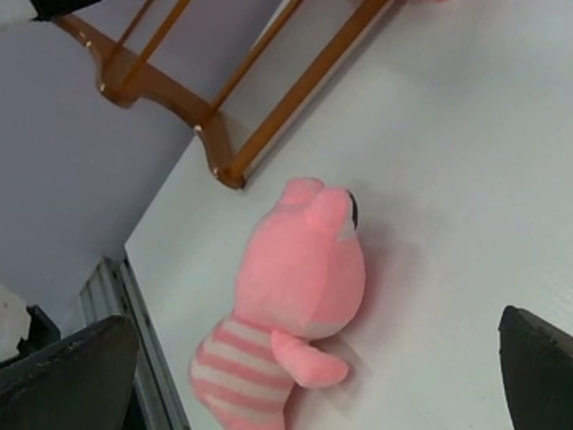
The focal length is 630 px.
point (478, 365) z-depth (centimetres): 36
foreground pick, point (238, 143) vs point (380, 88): point (380, 88)
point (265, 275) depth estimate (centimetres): 43
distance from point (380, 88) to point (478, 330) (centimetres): 28
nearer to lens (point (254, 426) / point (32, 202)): point (254, 426)
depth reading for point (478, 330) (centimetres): 37
